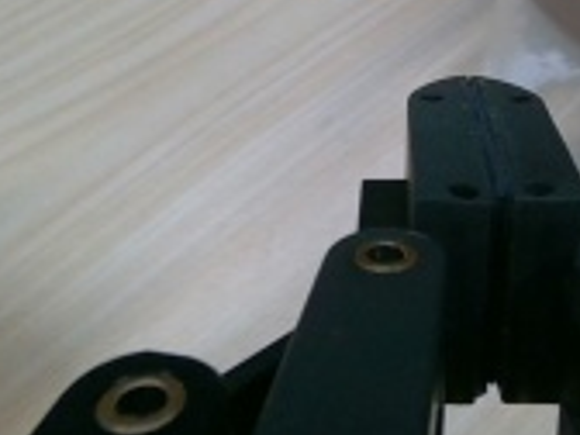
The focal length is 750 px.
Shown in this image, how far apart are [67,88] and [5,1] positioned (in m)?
0.048

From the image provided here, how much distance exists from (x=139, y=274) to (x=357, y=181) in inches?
2.52

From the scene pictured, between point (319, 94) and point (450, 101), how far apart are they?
12.6 centimetres

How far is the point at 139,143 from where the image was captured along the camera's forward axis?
0.754ft

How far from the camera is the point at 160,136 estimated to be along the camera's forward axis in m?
0.231

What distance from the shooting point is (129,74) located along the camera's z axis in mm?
245

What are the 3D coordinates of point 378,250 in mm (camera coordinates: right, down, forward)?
(9, 3, 79)

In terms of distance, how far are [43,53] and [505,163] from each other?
0.200 m

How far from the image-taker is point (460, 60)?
9.37 inches

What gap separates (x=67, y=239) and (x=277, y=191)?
0.189 feet

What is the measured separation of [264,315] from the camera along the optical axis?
0.199m

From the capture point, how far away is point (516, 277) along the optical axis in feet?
0.266

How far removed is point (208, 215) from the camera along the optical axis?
215mm

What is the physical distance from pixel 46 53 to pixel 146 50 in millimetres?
32

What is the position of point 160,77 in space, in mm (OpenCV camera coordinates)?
(-40, -45, 243)

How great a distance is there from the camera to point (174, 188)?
22.1 cm

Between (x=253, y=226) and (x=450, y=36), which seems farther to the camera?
(x=450, y=36)

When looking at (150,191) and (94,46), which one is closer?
(150,191)

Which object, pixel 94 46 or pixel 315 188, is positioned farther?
pixel 94 46

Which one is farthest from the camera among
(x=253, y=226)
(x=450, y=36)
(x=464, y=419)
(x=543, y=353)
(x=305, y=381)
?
(x=450, y=36)

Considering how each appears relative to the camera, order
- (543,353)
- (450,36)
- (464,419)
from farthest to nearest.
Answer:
(450,36) > (464,419) > (543,353)

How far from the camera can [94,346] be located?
199 millimetres

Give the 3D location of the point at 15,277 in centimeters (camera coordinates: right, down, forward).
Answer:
(-7.0, 1.5, 21.1)
